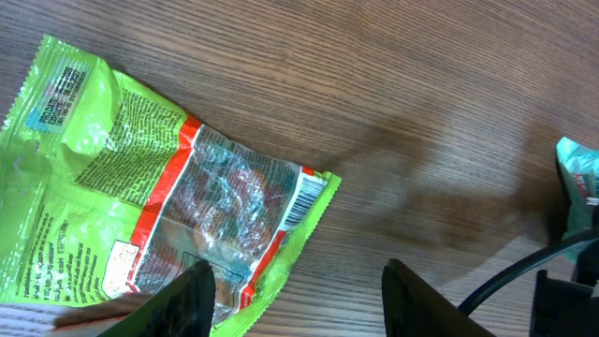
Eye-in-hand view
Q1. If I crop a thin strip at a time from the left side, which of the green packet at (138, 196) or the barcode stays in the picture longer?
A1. The barcode

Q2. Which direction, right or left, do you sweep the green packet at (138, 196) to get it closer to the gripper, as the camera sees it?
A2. Right

